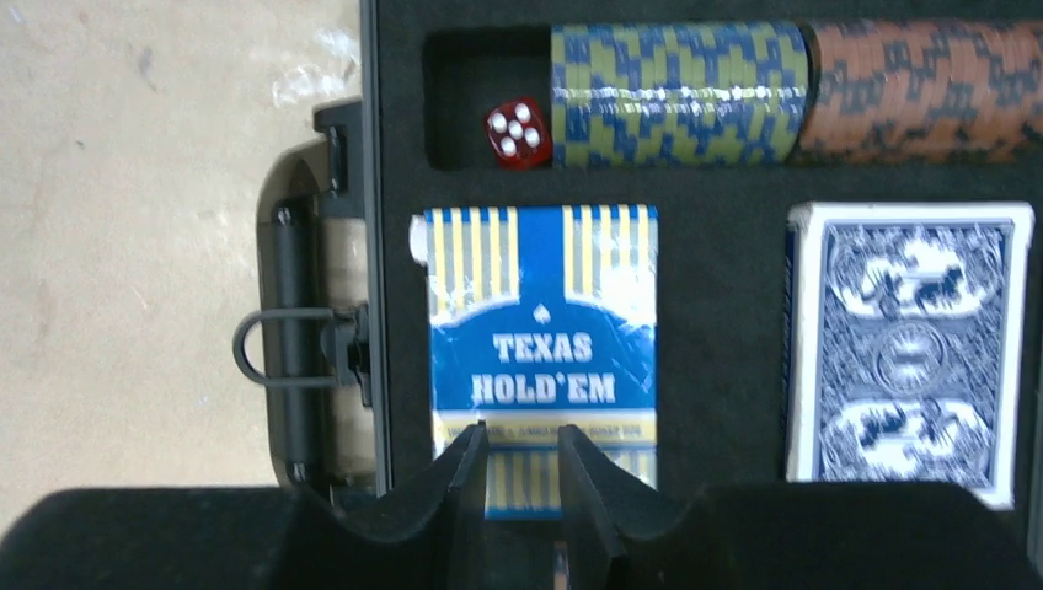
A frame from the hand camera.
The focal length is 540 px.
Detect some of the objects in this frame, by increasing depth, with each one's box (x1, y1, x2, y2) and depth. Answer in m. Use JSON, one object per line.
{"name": "blue Texas Hold'em box", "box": [412, 205, 658, 519], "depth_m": 0.152}
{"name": "playing card deck", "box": [786, 203, 1033, 508], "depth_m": 0.153}
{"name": "black poker case", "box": [310, 0, 1043, 588], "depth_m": 0.158}
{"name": "red die", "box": [486, 97, 552, 170], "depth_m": 0.162}

